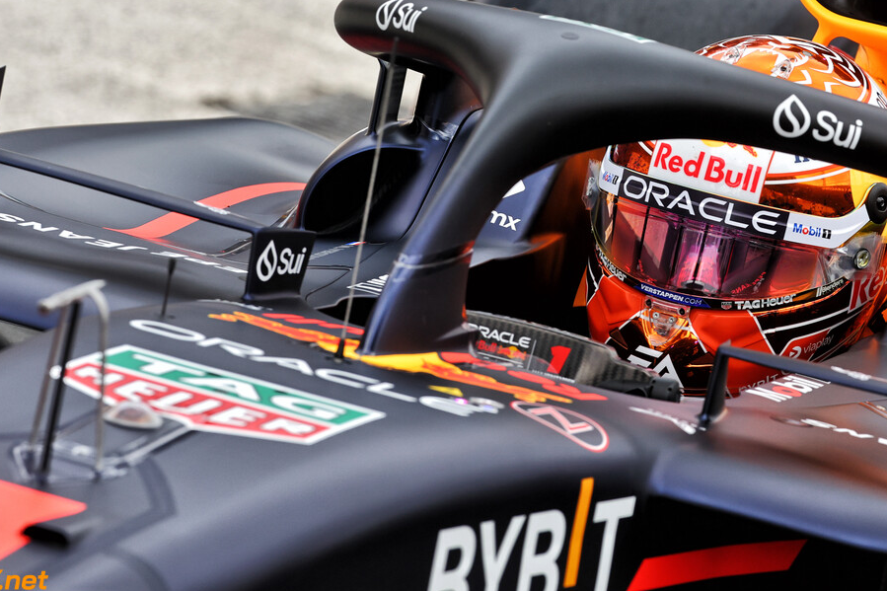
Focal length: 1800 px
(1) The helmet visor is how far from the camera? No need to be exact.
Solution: 1.6 m
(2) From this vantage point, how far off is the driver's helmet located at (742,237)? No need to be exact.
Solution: 1.6 m
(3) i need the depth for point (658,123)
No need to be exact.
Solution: 1.3 m
